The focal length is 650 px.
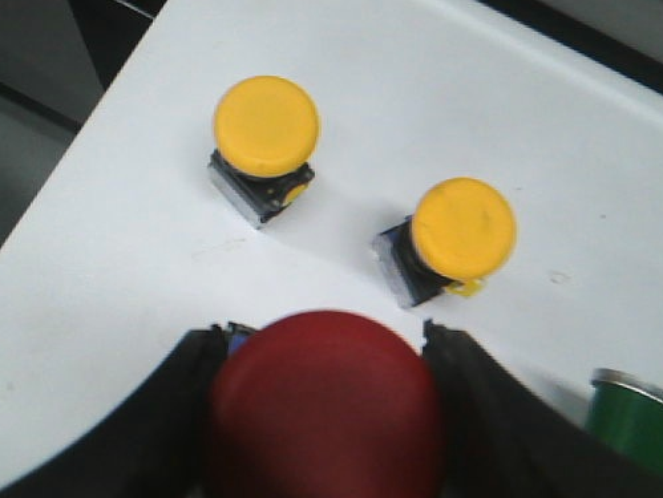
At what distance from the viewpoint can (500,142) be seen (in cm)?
32.5

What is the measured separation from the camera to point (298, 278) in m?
0.29

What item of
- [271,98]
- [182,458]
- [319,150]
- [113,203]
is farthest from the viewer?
[319,150]

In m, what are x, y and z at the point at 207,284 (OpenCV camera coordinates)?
(-0.055, 0.016, 0.288)

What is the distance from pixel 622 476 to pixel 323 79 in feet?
0.89

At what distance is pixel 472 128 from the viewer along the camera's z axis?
1.064 ft

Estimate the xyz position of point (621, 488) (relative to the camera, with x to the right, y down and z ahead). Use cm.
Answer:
(3.1, 2.5, 7.1)

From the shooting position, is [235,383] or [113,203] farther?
[113,203]

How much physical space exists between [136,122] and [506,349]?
20.0 centimetres

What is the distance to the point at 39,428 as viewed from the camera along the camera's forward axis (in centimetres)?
26.5

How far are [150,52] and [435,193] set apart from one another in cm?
16.1

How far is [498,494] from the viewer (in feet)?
0.28

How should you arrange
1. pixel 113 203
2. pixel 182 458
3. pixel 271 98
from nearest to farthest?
pixel 182 458 → pixel 271 98 → pixel 113 203

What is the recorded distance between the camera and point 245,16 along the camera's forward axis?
31.9 centimetres

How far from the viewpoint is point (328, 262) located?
299 mm

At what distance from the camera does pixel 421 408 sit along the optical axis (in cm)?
10.3

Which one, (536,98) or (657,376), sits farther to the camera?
(536,98)

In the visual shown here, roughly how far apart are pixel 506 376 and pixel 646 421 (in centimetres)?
15.9

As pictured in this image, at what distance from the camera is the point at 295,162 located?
0.751ft

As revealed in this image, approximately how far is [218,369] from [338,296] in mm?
184

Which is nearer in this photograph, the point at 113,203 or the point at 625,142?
the point at 113,203

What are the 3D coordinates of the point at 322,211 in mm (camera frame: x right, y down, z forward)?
(-4, -17, 304)

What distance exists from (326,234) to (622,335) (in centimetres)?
14.7
